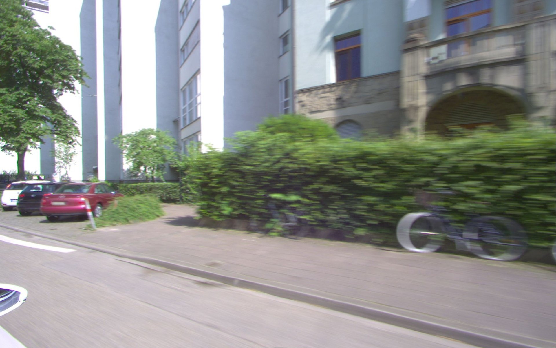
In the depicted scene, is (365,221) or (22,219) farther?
(22,219)

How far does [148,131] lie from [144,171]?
2.67 m

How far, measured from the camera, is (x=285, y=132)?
7265mm

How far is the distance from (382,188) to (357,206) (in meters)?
0.61

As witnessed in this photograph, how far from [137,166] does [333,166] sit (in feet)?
51.2

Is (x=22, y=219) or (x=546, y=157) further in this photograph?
(x=22, y=219)

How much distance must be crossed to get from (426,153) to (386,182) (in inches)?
35.0

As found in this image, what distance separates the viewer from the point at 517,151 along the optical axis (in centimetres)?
465

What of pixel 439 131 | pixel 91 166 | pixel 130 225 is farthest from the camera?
pixel 91 166

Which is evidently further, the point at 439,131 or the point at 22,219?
the point at 22,219

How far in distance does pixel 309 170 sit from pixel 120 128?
82.1 feet

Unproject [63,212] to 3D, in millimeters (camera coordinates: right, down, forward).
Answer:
(-7633, 1129, 10114)

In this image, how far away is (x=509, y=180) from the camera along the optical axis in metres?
4.59

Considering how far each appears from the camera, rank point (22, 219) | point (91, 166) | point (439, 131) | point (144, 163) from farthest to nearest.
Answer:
point (91, 166), point (144, 163), point (22, 219), point (439, 131)

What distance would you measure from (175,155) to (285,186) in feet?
50.2

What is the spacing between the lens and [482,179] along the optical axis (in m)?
4.81

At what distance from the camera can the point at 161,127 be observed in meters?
22.7

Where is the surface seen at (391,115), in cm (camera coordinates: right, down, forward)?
(449, -242, 1125)

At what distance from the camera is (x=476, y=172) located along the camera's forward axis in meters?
4.87

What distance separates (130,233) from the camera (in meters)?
7.87

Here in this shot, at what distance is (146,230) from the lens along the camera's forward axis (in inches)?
320

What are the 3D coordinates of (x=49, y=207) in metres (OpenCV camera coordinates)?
(-8.05, 0.95, 9.99)

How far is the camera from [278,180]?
7.04 meters
